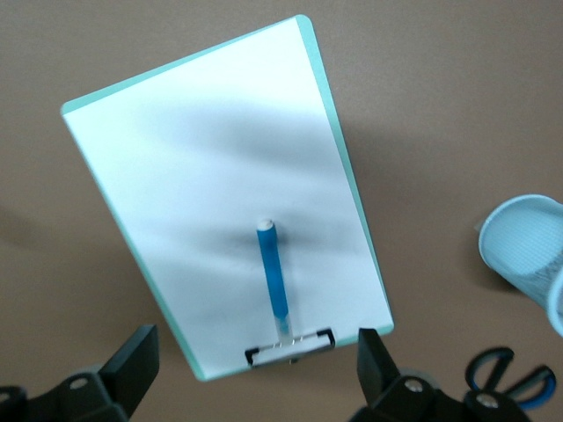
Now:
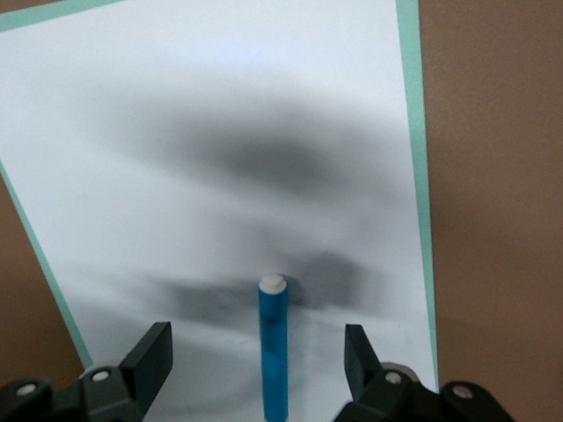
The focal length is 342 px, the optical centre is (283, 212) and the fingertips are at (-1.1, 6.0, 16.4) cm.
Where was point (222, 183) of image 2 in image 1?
[226, 166]
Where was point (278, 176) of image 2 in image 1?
[258, 158]
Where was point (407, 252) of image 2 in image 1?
[343, 195]
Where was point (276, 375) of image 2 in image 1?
[276, 283]
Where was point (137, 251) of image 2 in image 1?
[182, 216]
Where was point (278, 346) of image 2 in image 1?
[274, 264]
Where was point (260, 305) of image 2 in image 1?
[259, 239]
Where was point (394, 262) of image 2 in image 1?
[336, 202]
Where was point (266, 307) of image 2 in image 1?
[263, 240]
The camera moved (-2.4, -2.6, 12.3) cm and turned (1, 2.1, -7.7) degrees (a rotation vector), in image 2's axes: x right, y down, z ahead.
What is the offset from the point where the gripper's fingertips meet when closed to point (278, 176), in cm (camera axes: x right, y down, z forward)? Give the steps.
Match in image 1: (258, 158)
Lens distortion: small
Without the rotation = (258, 158) rotated by (-1, -2.1, 7.7) degrees = (253, 160)
Shift in x = 253 - 278 = -25 px
Pixels from centre = 253 - 283 = -30 px
Depth = (focal length * move right - pixels from centre * move ahead) / shift = (342 * (-2.4) - (-30) * 12.3) / (-25) = (-820.8 - (-369)) / (-25) = -451.8 / (-25) = 18.1 cm
Right of the camera = (x - centre x) * depth / focal length = (278 - 283) * 18.1 / 342 = -0.3 cm
Down from the camera = (y - centre y) * depth / focal length = (176 - 212) * 18.1 / 342 = -1.9 cm
Offset = (right, down, depth) - fingertips = (-0.3, -1.9, 18.1) - (-1.1, 6.0, 16.4) = (0.8, -7.9, 1.7) cm
Would the fingertips close on that exact spot? no
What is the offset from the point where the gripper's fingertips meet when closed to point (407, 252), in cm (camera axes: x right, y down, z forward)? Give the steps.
Match in image 1: (343, 195)
Lens distortion: small
Without the rotation = (343, 195) rotated by (-1, -2.1, 7.7) degrees = (331, 208)
Shift in x = 331 - 407 = -76 px
Pixels from centre = 331 - 283 = 48 px
Depth = (focal length * move right - pixels from centre * move ahead) / shift = (342 * (-2.4) - 48 * 12.3) / (-76) = (-820.8 - 590.4) / (-76) = -1411.2 / (-76) = 18.6 cm
Right of the camera = (x - centre x) * depth / focal length = (407 - 283) * 18.6 / 342 = 6.7 cm
Down from the camera = (y - centre y) * depth / focal length = (252 - 212) * 18.6 / 342 = 2.2 cm
Offset = (right, down, depth) - fingertips = (6.7, 2.2, 18.6) - (-1.1, 6.0, 16.4) = (7.8, -3.8, 2.2) cm
Would the fingertips close on that exact spot? no
